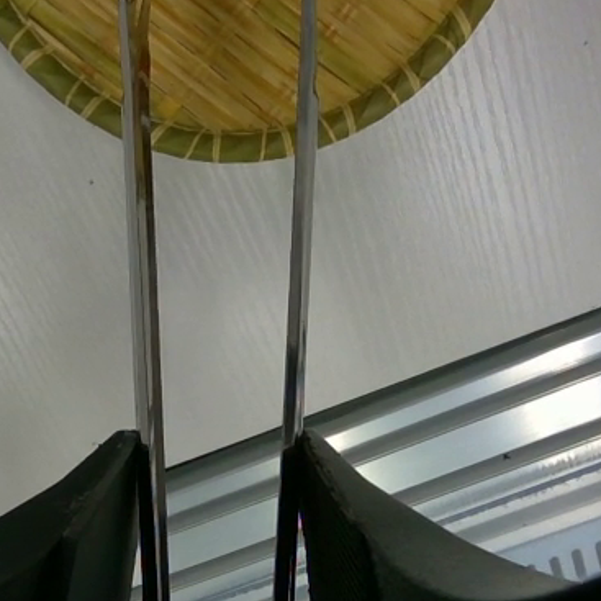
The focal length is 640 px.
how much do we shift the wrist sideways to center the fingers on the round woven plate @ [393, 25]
right: 5.5 cm
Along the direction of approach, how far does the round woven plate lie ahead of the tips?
around 13.0 cm
